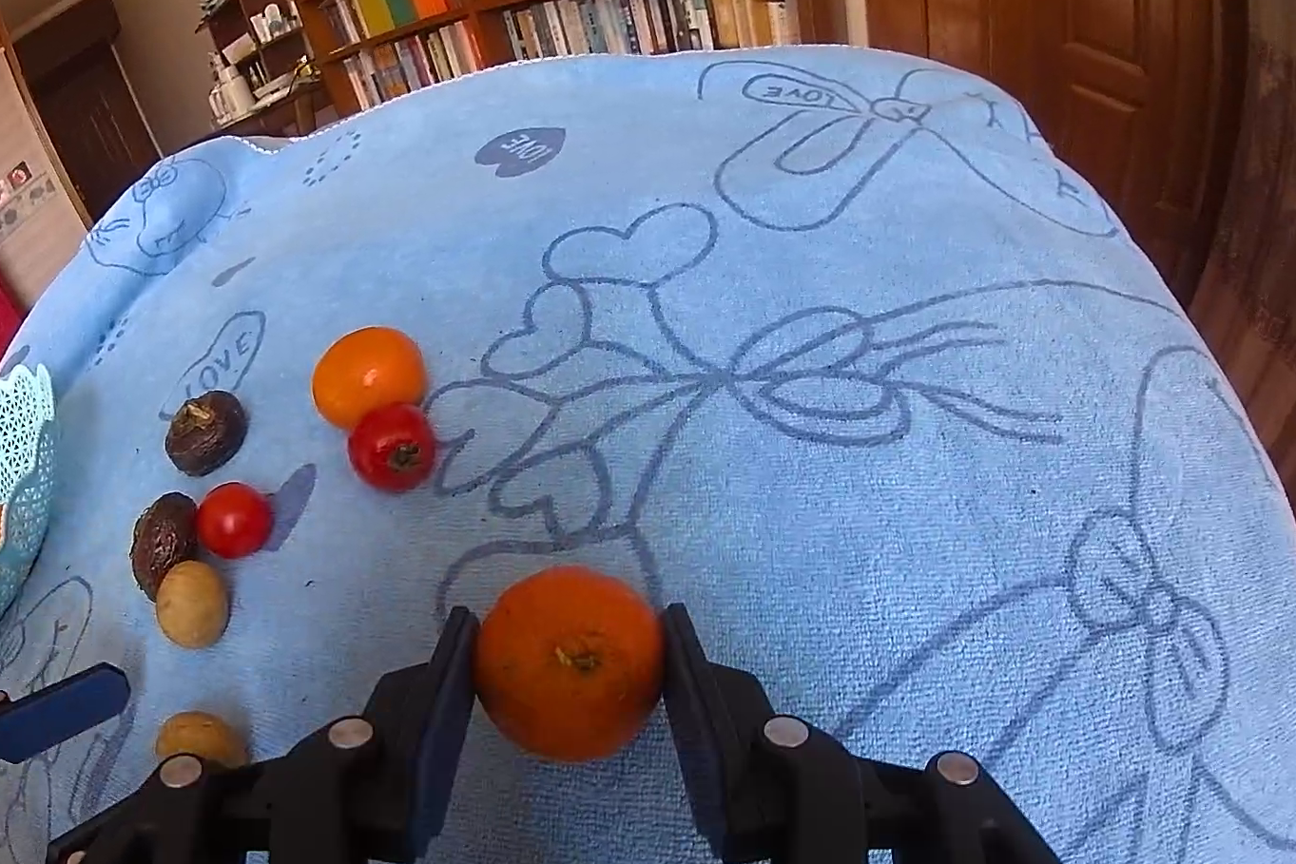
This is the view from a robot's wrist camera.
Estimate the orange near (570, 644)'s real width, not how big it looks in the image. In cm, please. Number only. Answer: 3.6
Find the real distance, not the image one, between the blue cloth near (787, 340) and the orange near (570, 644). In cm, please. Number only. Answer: 13.5
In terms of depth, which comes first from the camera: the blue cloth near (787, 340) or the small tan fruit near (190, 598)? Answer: small tan fruit
